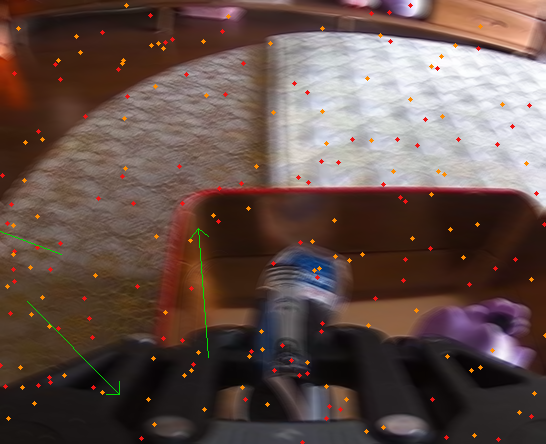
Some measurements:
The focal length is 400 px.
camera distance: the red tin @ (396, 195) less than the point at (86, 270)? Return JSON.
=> {"answer": true}
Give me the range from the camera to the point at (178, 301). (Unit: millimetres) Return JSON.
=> {"answer_mm": 156}
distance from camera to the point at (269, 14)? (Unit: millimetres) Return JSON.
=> {"answer_mm": 1676}
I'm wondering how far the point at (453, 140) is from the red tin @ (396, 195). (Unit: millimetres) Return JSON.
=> {"answer_mm": 171}
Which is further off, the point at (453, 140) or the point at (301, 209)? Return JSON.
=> {"answer": "point at (453, 140)"}
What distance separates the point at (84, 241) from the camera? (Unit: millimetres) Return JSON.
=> {"answer_mm": 238}
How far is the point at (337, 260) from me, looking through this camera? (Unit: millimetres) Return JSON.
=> {"answer_mm": 199}
